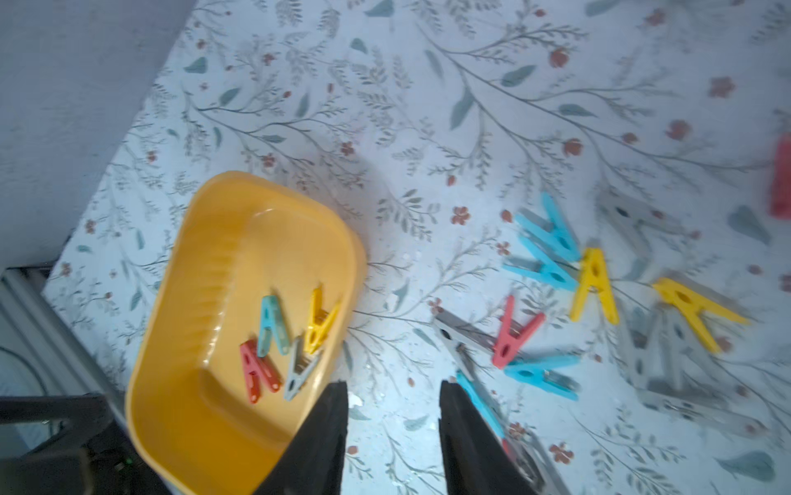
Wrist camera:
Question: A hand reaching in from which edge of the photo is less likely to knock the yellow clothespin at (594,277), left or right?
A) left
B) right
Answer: A)

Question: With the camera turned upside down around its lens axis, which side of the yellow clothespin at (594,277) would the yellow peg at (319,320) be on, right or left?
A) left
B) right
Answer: B)

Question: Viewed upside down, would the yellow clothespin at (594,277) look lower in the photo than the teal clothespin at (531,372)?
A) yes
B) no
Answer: A)

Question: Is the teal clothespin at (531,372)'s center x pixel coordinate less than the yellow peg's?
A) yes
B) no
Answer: B)

